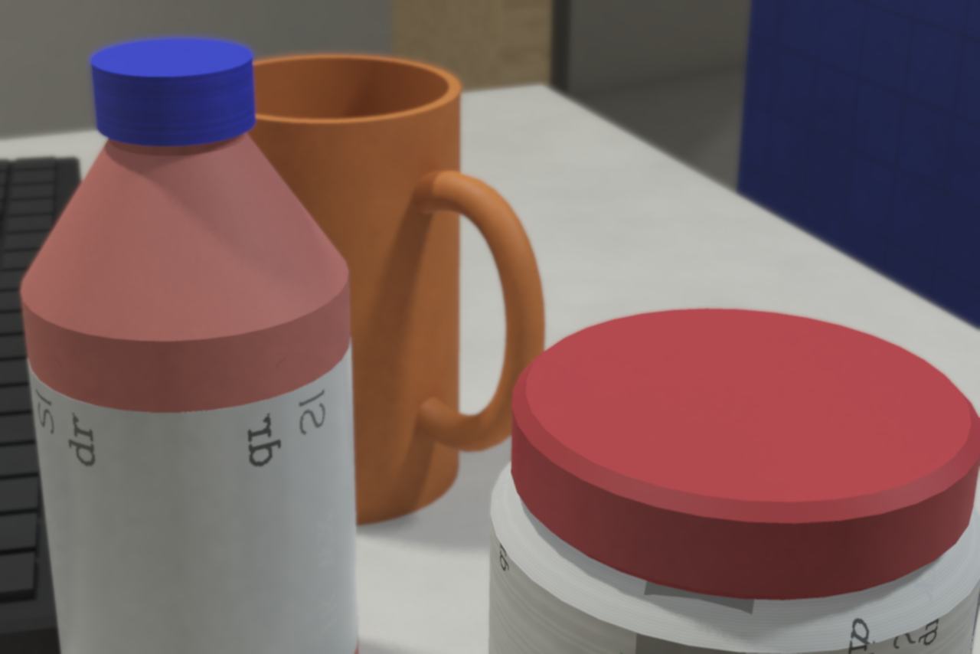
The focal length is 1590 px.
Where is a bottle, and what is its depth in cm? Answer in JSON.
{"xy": [192, 379], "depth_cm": 29.1}
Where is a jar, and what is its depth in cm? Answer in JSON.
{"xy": [735, 494], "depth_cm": 20.7}
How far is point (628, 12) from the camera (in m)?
4.083
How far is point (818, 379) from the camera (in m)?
0.240
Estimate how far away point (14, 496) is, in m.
0.403
